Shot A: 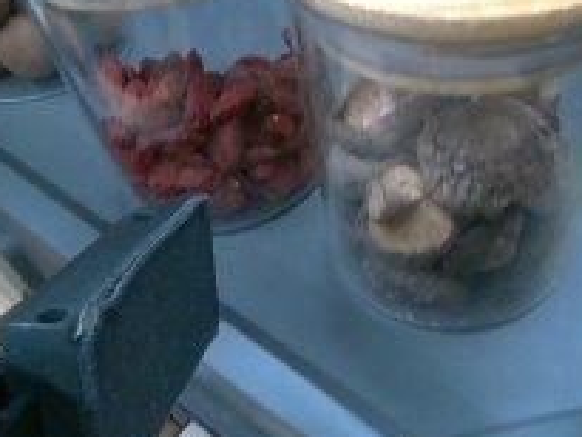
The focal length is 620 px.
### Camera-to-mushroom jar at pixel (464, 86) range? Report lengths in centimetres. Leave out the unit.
8.8

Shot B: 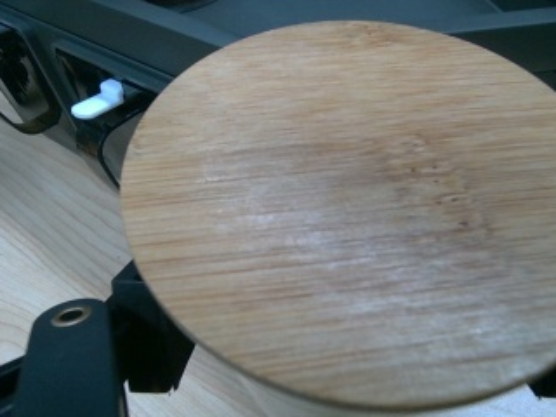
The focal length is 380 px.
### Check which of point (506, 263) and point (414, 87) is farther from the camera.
point (414, 87)

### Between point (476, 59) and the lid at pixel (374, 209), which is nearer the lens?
lid at pixel (374, 209)

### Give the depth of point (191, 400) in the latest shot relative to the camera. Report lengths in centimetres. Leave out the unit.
19.9

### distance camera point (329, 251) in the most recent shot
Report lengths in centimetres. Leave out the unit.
6.0

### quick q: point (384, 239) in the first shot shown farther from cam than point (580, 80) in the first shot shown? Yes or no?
yes

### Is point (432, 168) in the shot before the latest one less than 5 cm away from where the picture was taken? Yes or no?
no

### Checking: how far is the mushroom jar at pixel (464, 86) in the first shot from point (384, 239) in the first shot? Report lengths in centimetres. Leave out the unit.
4.7

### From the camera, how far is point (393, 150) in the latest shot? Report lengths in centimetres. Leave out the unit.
7.2

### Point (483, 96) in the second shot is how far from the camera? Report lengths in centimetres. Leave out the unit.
7.9

